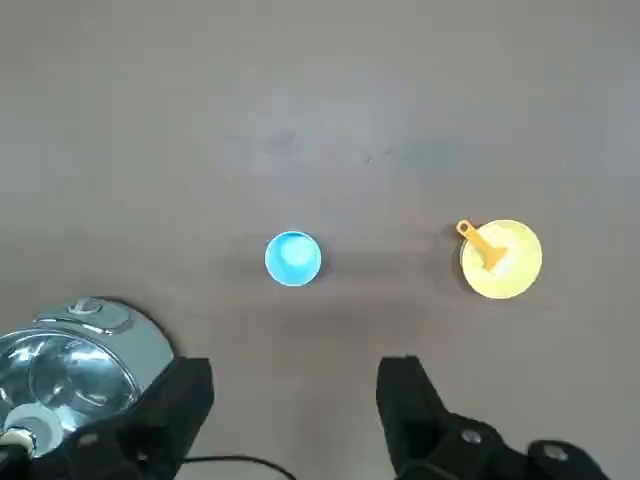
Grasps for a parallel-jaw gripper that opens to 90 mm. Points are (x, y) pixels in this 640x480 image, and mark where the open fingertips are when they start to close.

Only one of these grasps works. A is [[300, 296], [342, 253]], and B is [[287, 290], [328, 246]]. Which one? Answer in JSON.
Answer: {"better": "B", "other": "slips"}

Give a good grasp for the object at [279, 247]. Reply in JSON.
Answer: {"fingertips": [[264, 244], [323, 239]]}

